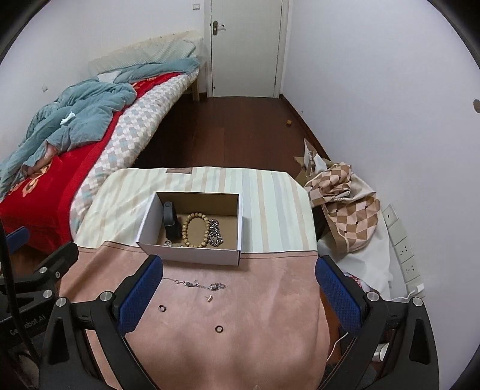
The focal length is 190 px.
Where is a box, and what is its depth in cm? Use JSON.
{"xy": [224, 207], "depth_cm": 38.7}
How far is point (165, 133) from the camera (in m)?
1.487
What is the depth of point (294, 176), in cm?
118.7
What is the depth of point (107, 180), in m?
0.469
